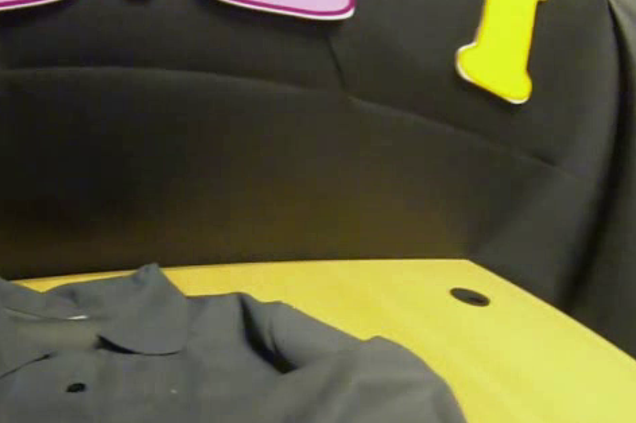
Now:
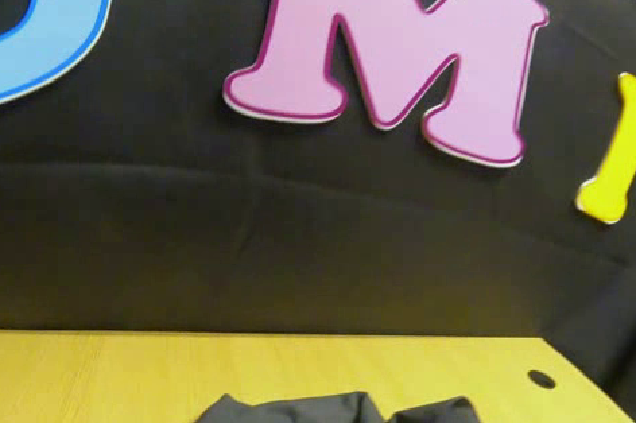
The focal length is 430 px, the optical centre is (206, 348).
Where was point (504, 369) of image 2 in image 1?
[416, 289]
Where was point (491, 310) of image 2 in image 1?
[380, 218]
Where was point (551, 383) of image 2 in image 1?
[483, 300]
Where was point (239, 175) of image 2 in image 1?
out of view
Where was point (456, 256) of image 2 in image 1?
[300, 140]
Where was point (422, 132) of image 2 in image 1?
out of view
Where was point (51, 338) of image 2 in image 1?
out of view
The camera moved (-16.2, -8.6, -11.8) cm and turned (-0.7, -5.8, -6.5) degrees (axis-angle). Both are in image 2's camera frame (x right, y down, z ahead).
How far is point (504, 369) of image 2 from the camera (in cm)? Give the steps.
Match in image 1: (416, 289)
Lens distortion: too large to triangulate
Depth by eye ≈ 53.7 cm
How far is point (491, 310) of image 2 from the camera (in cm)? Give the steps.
Match in image 1: (380, 218)
Lens distortion: too large to triangulate
Depth by eye ≈ 54.6 cm
